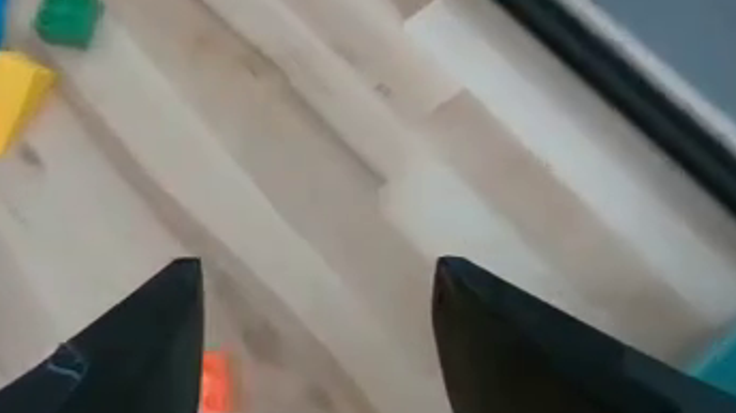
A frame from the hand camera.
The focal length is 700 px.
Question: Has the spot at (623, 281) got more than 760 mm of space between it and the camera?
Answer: Nope.

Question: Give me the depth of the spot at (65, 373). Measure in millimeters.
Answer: 65

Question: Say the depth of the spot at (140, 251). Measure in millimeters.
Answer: 382

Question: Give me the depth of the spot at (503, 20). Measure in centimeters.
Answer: 43

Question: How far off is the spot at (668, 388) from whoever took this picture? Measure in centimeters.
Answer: 7

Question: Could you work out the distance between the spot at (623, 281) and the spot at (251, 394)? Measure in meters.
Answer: 0.21

